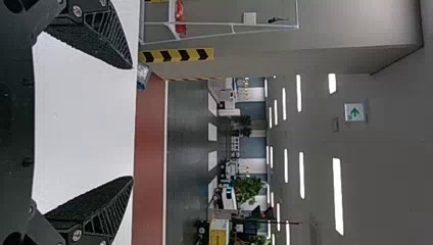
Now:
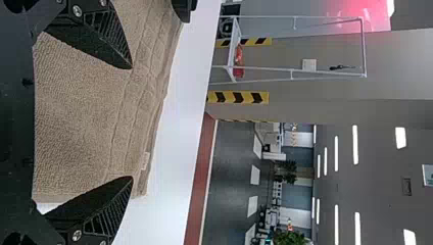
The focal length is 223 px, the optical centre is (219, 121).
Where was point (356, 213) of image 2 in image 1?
[301, 153]
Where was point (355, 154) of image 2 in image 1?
[299, 103]
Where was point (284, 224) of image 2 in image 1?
[243, 172]
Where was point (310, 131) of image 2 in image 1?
[262, 85]
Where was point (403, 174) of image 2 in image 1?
[333, 114]
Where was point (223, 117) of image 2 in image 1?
[172, 77]
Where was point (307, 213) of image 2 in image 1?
[263, 160]
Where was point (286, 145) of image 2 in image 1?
[240, 101]
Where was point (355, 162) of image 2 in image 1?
[299, 110]
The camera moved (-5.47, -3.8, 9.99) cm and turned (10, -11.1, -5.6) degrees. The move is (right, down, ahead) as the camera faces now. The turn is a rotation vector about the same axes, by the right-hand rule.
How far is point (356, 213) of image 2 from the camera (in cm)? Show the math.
Match in image 1: (301, 153)
Lens distortion: small
Without the rotation = (301, 153) rotated by (-10, 11.1, 5.6) degrees = (354, 211)
Shift in x = 354 - 356 = -2 px, too small to triangulate
Depth: about 537.1 cm
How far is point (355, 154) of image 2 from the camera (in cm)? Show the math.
Match in image 1: (299, 103)
Lens distortion: small
Without the rotation = (299, 103) rotated by (-10, 11.1, 5.6) degrees = (352, 153)
Shift in x = 352 - 355 = -3 px, too small to triangulate
Depth: about 568.3 cm
